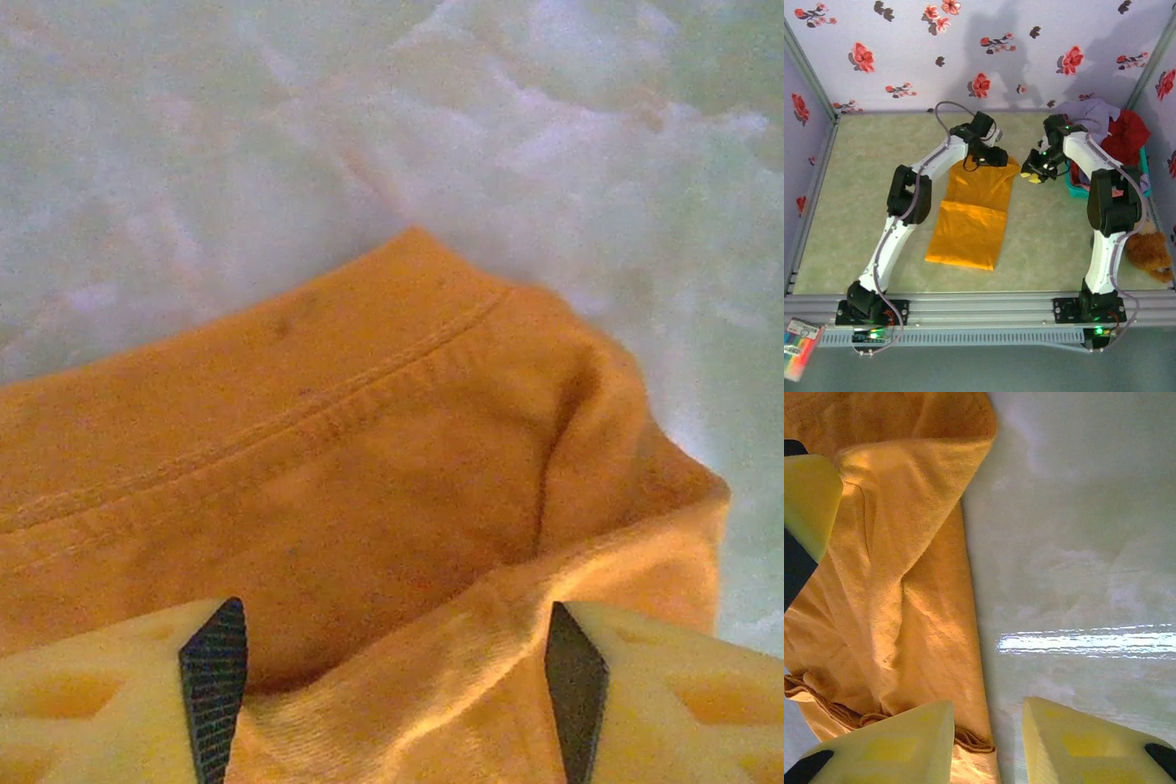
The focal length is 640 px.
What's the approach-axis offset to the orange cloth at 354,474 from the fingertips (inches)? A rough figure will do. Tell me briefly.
About 1 inch, forward only.

